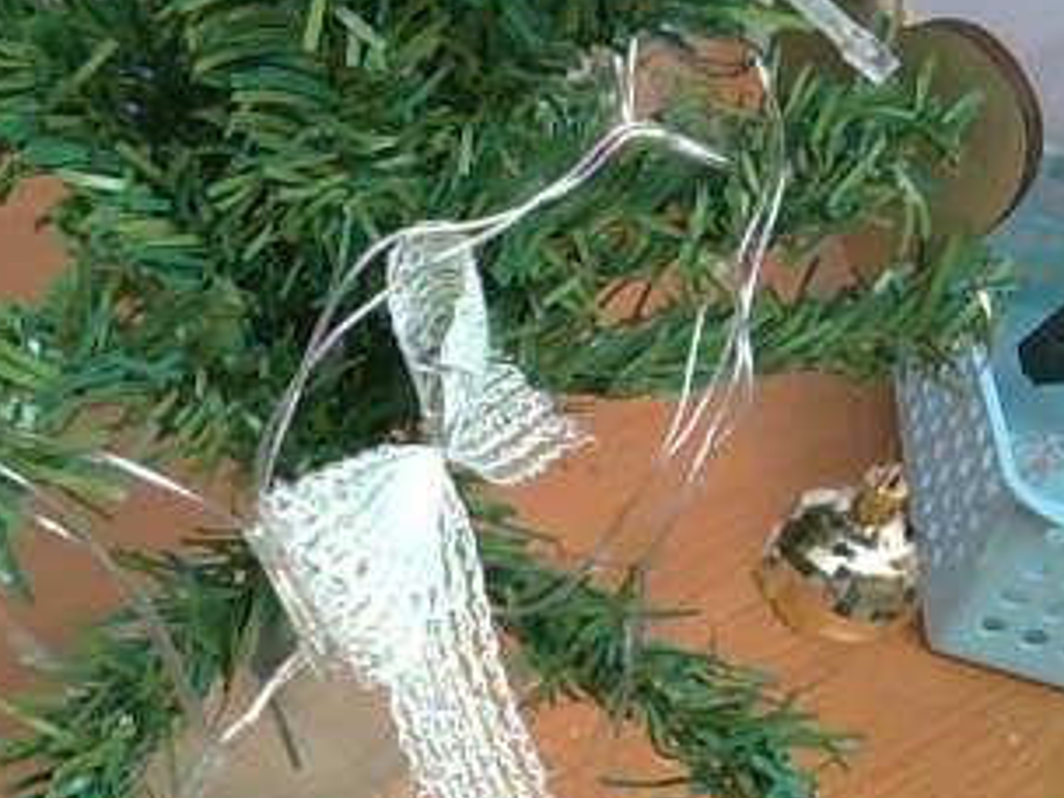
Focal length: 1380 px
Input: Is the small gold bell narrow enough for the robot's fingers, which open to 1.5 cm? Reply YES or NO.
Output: NO
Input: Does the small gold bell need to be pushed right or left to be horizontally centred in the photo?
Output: left
